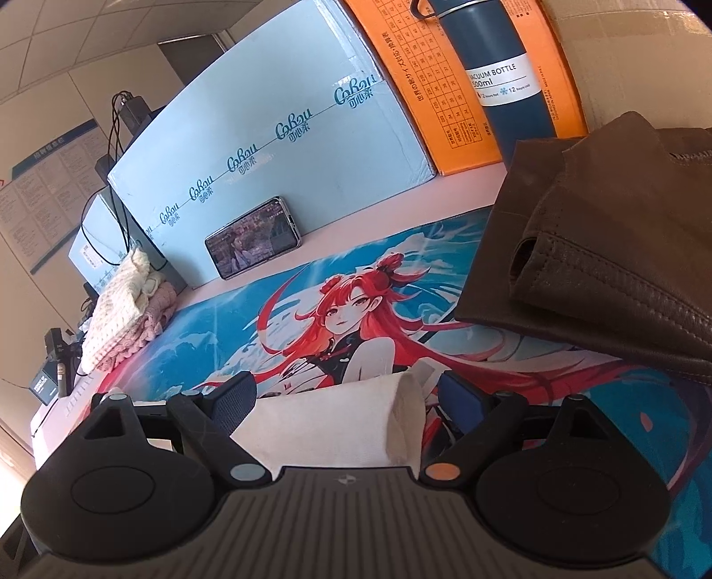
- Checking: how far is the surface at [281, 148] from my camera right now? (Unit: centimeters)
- 39.0 centimeters
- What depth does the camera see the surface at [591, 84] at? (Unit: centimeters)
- 20.1 centimeters
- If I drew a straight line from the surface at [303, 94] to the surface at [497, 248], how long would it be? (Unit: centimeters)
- 30.5 centimeters
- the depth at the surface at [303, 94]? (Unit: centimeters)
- 34.2 centimeters
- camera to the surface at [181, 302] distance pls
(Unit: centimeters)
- 56.4 centimeters
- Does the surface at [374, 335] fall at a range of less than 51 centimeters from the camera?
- yes
